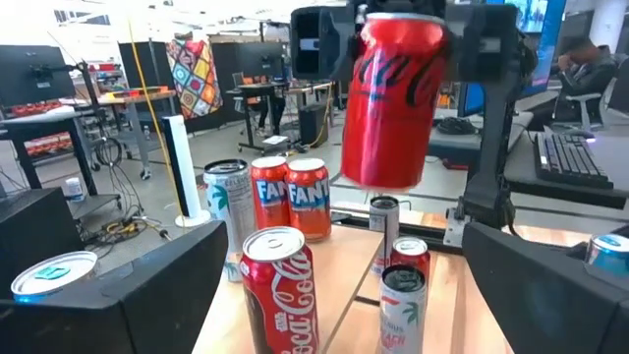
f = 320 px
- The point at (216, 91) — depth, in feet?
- 18 feet.
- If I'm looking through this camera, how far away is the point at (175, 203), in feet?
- 10 feet.
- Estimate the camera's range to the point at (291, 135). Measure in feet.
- 16 feet.
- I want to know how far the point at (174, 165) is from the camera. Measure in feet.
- 8 feet.
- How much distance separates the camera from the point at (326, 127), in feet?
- 16 feet.
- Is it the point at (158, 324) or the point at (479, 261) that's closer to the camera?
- The point at (158, 324).
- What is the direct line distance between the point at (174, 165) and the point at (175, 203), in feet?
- 2 feet.
